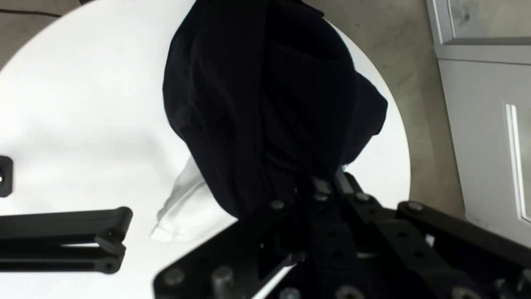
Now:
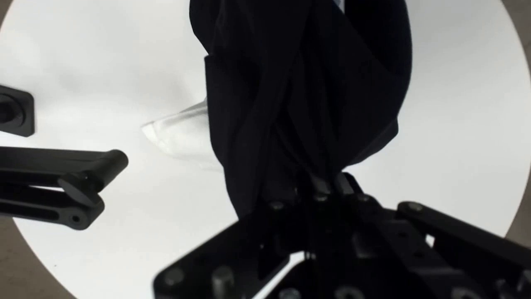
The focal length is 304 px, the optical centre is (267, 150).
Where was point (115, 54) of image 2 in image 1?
[96, 120]
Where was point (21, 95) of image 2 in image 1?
[2, 159]
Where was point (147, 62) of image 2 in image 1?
[125, 126]
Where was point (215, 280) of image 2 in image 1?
on the gripper
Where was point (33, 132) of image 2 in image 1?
[11, 192]
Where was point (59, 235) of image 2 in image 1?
[35, 285]
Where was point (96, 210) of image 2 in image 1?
[121, 255]
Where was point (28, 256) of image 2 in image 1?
out of view
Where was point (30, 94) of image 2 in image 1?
[9, 158]
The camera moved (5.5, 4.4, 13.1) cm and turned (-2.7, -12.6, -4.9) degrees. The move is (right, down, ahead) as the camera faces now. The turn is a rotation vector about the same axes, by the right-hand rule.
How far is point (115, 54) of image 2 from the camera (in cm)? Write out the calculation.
In image 1: (96, 120)
Lens distortion: small
Corrected for the turn = (96, 120) rotated by (2.7, 12.6, 4.9) degrees = (178, 98)
Parallax in x = 178 - 115 = 63 px
Pixels from centre = 178 - 267 = -89 px
Depth = (focal length × move right - pixels from centre × move ahead) / parallax = (304 × 5.5 - (-89) × 13.1) / 63 = (1672 - (-1165.9)) / 63 = 2837.9 / 63 = 45.0 cm
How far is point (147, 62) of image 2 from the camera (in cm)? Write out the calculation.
In image 1: (125, 126)
Lens distortion: small
Corrected for the turn = (125, 126) rotated by (2.7, 12.6, 4.9) degrees = (202, 105)
Parallax in x = 202 - 147 = 55 px
Pixels from centre = 202 - 267 = -65 px
Depth = (focal length × move right - pixels from centre × move ahead) / parallax = (304 × 5.5 - (-65) × 13.1) / 55 = (1672 - (-851.5)) / 55 = 2523.5 / 55 = 45.9 cm
